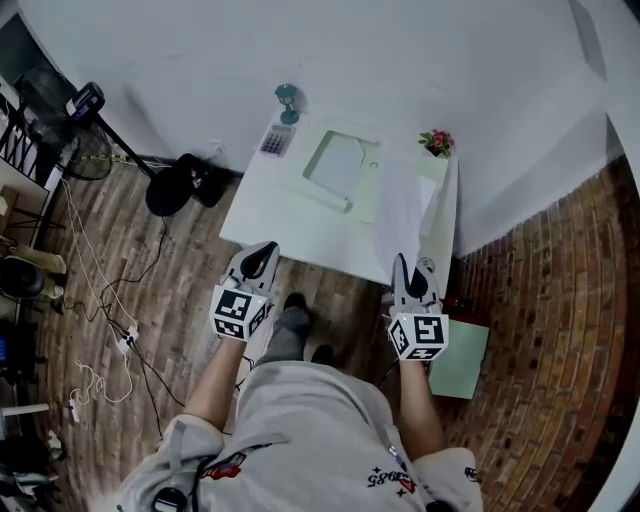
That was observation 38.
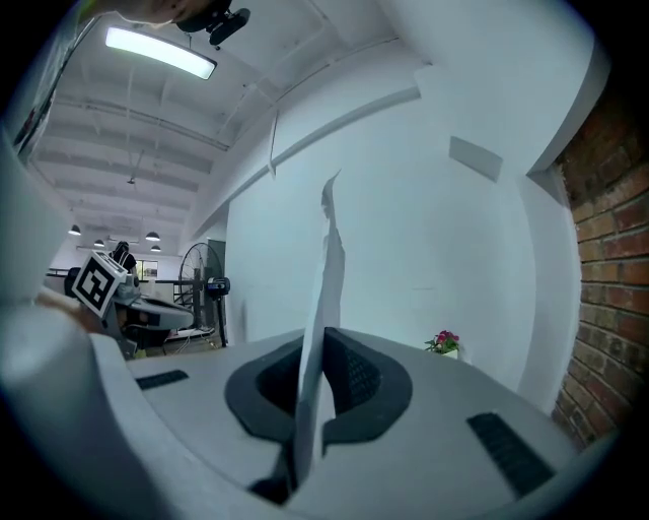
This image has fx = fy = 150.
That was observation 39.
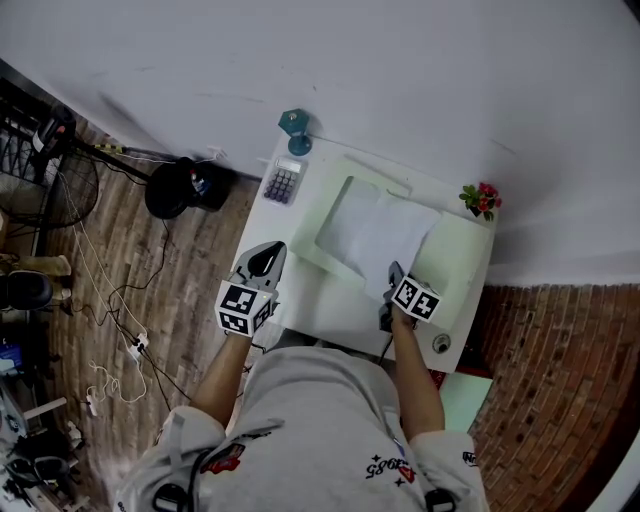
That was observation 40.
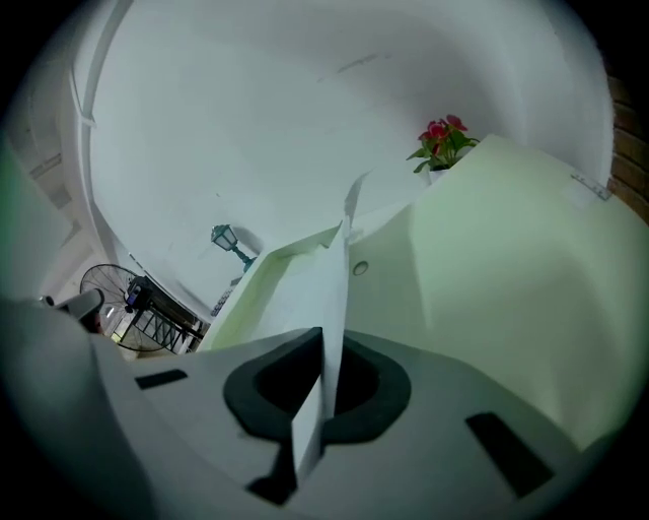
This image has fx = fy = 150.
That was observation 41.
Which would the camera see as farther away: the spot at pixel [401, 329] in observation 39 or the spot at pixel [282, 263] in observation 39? The spot at pixel [282, 263] in observation 39.
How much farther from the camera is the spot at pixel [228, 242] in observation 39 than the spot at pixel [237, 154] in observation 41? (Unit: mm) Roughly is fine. 1479 mm.
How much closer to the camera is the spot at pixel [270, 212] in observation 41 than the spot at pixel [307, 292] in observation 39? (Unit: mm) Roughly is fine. 513 mm.
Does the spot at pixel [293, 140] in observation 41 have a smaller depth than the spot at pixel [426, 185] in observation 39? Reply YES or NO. YES.
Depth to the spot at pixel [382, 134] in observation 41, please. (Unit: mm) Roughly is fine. 249 mm.
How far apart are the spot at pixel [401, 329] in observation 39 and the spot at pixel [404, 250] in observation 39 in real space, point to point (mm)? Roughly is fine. 347 mm.
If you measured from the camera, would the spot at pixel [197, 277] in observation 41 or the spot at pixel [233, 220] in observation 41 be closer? The spot at pixel [233, 220] in observation 41.
